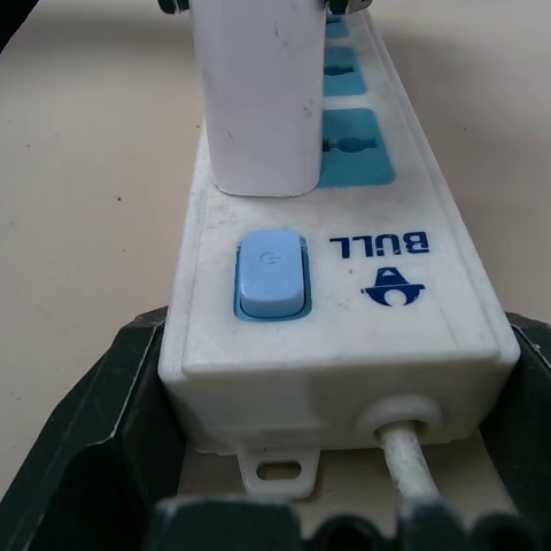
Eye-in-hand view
Prompt: Tell me the width of the blue switch in the real world.
1) 24 millimeters 2) 11 millimeters
Response: 2) 11 millimeters

Prompt: What's the depth of the power strip in this frame?
1) 10 millimeters 2) 19 millimeters 3) 70 millimeters 4) 36 millimeters
Response: 3) 70 millimeters

